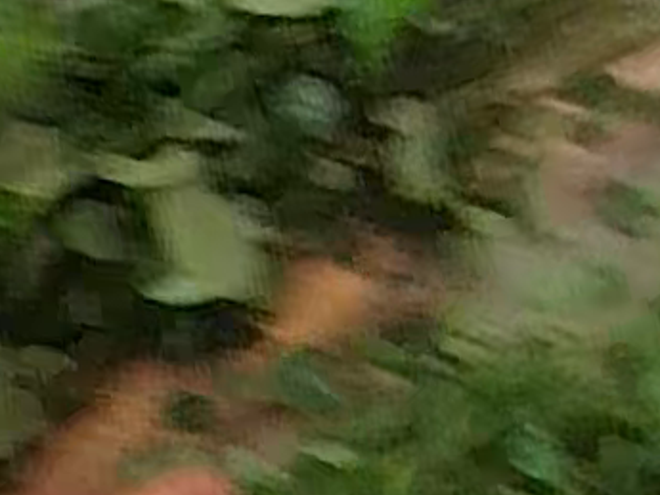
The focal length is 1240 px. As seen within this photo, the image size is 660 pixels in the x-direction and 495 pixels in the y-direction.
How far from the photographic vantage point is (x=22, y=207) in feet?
2.08

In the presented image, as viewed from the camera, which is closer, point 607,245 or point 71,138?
point 71,138

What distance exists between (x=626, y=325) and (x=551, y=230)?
0.07 m

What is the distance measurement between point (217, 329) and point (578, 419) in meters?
0.20

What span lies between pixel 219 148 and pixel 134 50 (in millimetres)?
83

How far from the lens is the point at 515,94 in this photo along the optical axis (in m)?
0.78

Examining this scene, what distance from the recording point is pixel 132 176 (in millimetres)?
645

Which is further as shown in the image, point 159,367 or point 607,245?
point 607,245

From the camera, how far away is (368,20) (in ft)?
2.28

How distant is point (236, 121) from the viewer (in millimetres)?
684

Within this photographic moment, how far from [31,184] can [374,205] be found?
0.20 metres

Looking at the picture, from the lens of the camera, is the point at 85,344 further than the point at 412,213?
No

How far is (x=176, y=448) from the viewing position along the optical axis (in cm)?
67.7

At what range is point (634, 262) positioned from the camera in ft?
2.51

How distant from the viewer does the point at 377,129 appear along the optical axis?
728 millimetres

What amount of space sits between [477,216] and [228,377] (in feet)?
0.58

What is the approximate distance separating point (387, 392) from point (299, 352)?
54 millimetres

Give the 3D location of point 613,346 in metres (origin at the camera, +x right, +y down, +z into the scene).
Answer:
(0.159, 0.056, 0.710)

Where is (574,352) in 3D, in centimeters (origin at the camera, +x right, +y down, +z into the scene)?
(13.8, 6.0, 70.9)

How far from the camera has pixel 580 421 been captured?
2.206ft

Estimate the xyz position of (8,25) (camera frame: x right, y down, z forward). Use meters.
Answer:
(-0.191, -0.132, 0.733)
